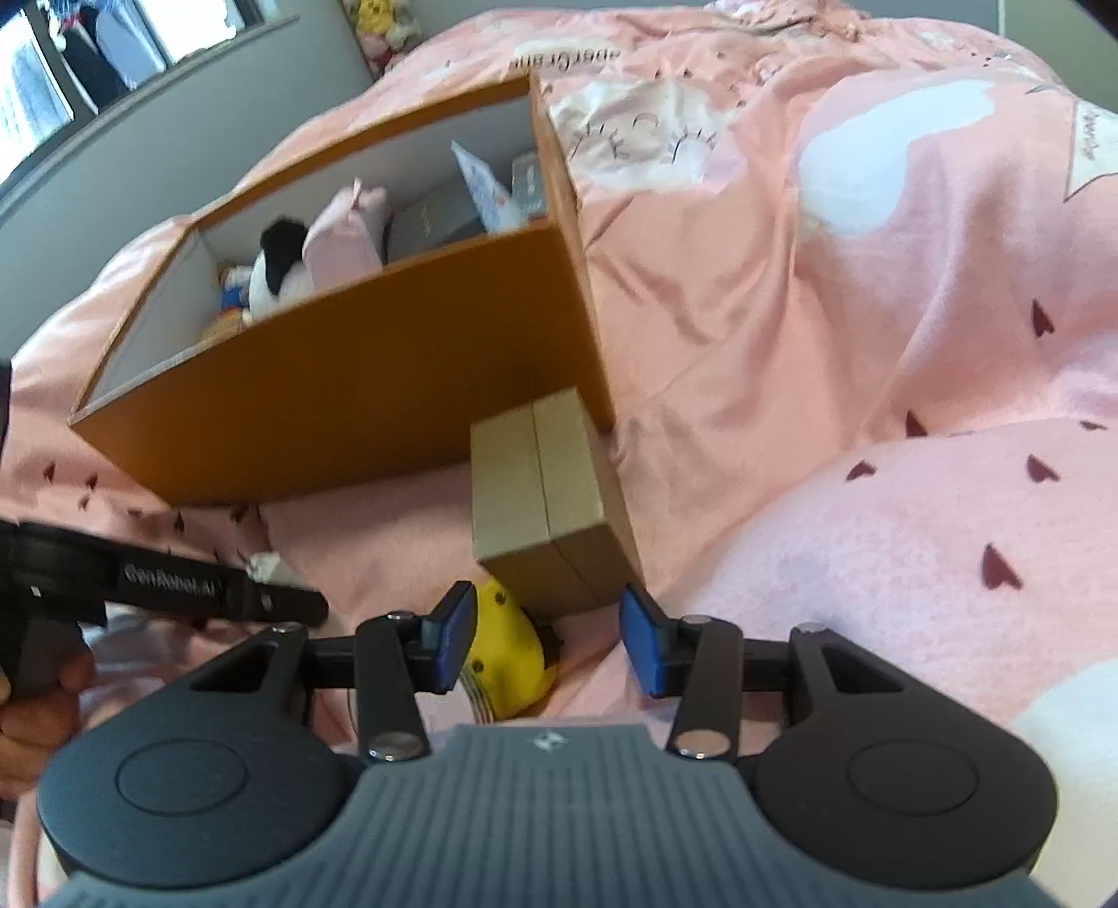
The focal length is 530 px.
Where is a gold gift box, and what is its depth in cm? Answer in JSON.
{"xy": [550, 496], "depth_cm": 16.4}
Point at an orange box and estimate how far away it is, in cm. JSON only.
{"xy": [337, 392], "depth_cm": 21.2}
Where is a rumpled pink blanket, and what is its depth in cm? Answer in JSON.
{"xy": [838, 350], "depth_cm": 21.6}
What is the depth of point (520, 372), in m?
0.210
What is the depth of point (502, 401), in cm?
22.4
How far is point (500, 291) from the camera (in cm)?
17.5
